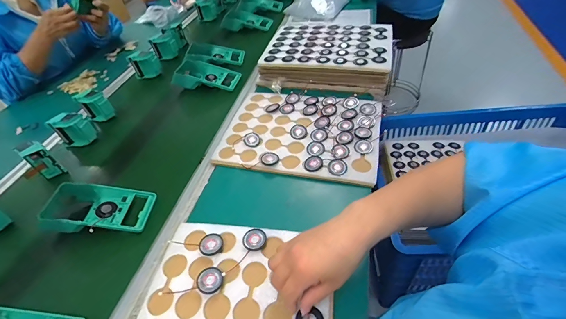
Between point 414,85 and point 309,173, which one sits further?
point 414,85

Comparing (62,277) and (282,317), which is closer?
(282,317)

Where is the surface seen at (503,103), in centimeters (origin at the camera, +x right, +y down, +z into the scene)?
(173.8, -44.3, 223.7)

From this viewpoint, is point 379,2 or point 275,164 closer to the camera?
point 275,164

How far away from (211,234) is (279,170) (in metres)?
0.18

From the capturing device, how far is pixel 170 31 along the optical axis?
1.00 meters

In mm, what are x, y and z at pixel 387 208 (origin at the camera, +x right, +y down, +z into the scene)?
(120, 57, 326)

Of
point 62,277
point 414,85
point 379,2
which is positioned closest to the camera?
point 62,277

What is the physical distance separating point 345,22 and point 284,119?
2.141ft

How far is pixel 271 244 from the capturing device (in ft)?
1.38

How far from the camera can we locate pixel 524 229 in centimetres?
24.5

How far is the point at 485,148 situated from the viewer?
349 millimetres

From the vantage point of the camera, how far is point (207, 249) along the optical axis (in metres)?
0.42

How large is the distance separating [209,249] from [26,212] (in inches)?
17.30

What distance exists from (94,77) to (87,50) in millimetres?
262

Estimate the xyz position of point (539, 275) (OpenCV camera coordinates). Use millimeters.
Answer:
(155, 70, 172)

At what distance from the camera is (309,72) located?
2.361 feet

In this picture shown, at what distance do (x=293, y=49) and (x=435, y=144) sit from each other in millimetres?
543

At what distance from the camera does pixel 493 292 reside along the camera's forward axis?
0.21m

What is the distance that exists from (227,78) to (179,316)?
649 mm

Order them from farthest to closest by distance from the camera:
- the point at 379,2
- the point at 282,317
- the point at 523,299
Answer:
1. the point at 379,2
2. the point at 282,317
3. the point at 523,299

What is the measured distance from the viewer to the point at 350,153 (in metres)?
0.55

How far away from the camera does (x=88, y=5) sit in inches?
35.10
